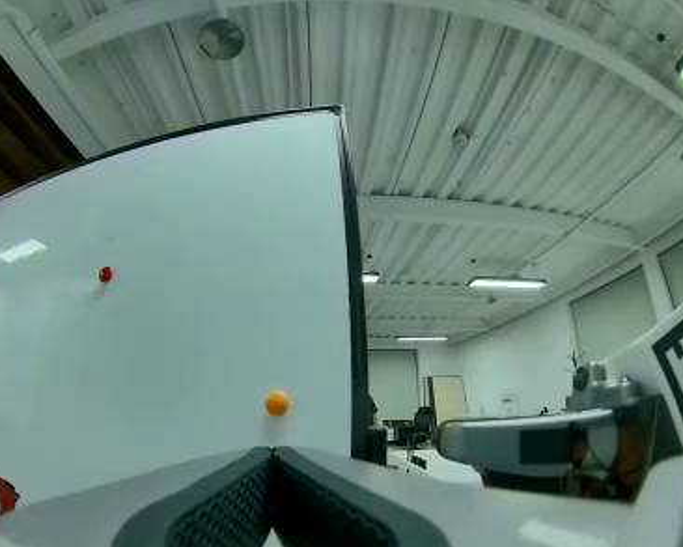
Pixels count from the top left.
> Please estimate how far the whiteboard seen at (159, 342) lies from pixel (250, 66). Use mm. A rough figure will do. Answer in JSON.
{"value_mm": 1707}
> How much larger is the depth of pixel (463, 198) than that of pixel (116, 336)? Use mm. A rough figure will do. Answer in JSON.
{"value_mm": 2346}
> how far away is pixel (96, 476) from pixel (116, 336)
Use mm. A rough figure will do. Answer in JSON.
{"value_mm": 219}
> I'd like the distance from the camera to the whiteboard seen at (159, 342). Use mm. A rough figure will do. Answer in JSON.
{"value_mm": 332}
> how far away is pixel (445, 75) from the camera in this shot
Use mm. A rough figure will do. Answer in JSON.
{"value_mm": 1601}
